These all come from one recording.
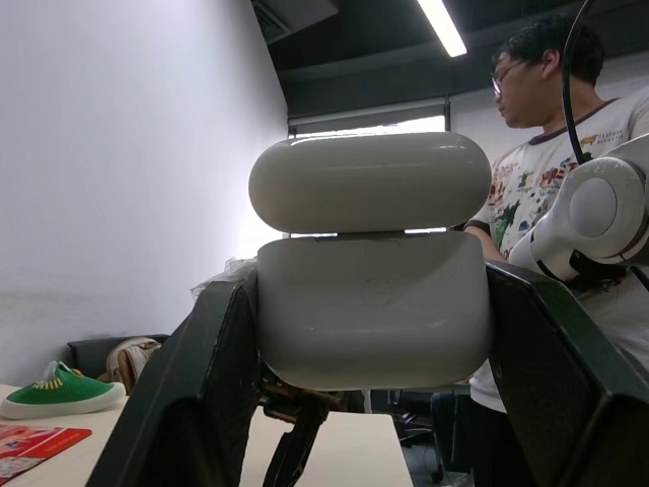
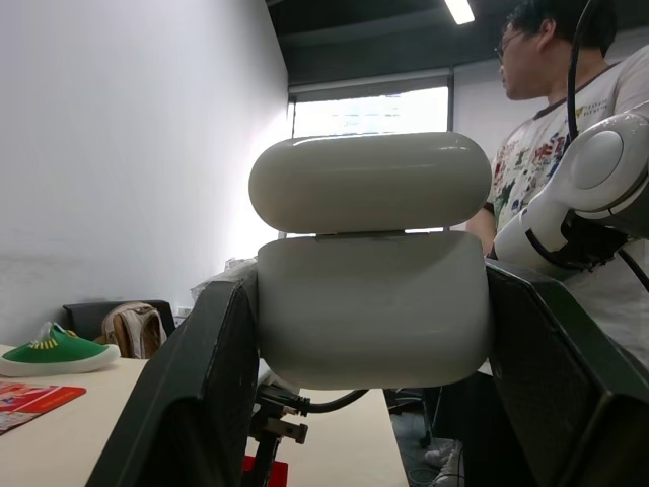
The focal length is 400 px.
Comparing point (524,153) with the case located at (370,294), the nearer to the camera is the case located at (370,294).
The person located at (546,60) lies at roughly 34.4 inches from the camera.
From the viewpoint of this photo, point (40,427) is 18.0 inches away.
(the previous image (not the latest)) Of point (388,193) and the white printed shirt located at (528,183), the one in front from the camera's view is point (388,193).
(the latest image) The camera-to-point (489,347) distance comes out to 3.4 inches.
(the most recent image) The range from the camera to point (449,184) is 3.3 inches.
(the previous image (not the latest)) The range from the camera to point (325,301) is 3.4 inches.
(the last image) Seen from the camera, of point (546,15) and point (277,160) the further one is point (546,15).
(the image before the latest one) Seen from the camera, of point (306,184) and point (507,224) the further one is point (507,224).
